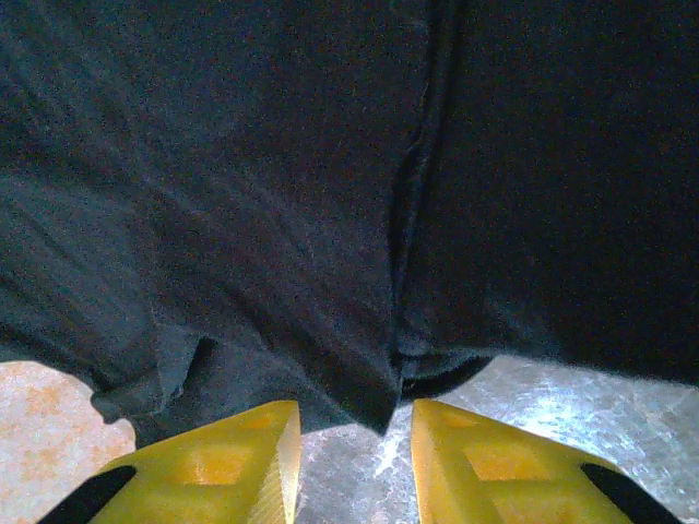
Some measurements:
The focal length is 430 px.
* **the point at (x=314, y=401) z distance from camera:** 174 mm.
* **lens-to-point at (x=54, y=245) distance:** 250 mm.
* **camera-to-point at (x=21, y=331) distance:** 398 mm.
* **depth gap the point at (x=92, y=68) vs the point at (x=430, y=26):** 54 mm.
* **the point at (x=21, y=331) to the point at (x=314, y=401) straight line:** 373 mm.
* **viewer distance to the point at (x=569, y=231):** 79 mm.
* **the point at (x=138, y=58) camera depth:** 107 mm.
